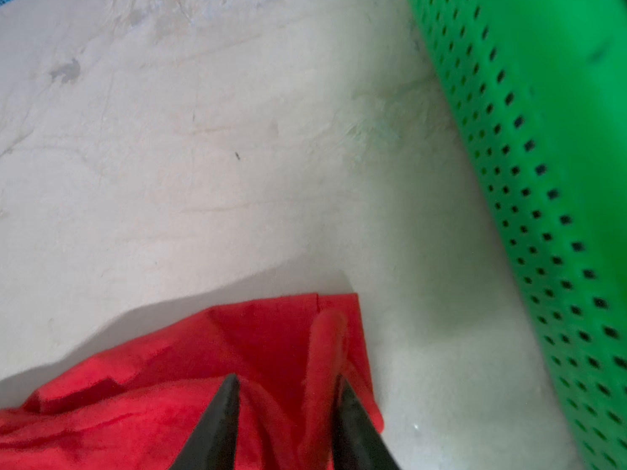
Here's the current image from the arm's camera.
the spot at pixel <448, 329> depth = 0.139 m.
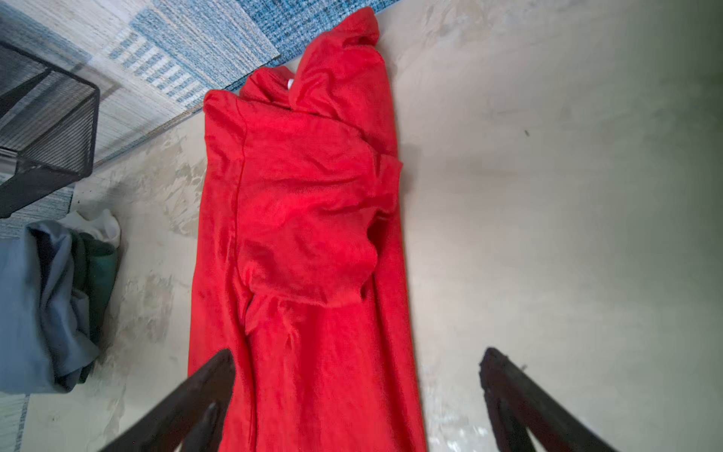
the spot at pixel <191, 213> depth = 0.344 m.
